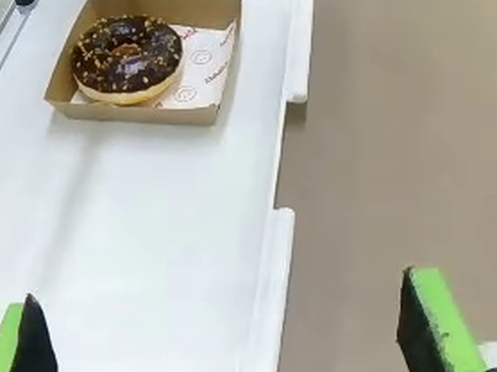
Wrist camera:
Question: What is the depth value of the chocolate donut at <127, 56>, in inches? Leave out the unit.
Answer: 20.3

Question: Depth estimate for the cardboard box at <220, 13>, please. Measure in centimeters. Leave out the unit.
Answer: 56.1

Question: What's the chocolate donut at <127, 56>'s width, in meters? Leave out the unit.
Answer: 0.089

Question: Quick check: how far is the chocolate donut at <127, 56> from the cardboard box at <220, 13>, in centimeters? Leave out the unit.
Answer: 9.9

